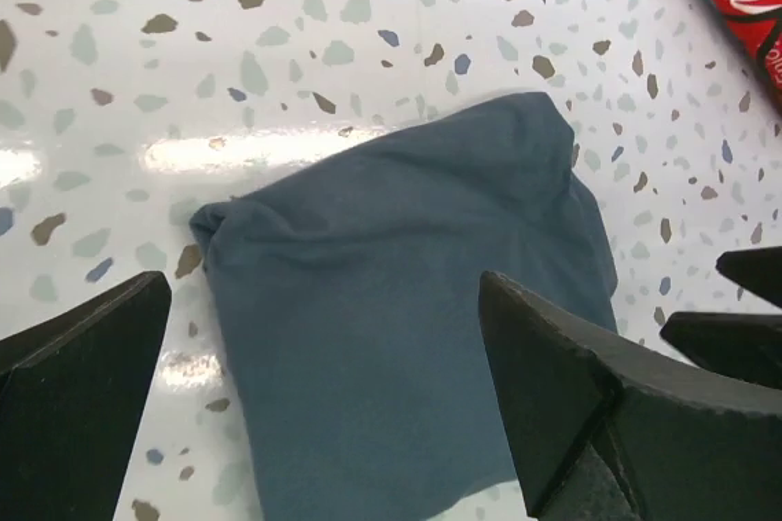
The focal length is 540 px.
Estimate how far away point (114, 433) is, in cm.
11.3
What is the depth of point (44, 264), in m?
0.28
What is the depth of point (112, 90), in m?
0.29
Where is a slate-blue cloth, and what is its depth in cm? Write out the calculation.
Location: (344, 267)
Opposite edges: (360, 144), (473, 491)
Span in pixels = sqrt((473 - 360)**2 + (491 - 144)**2) = 365 px
True span ~ 22.3 cm
Distance from the camera = focal length * true span / span in pixels = 540 * 22.3 / 365 = 33.0 cm
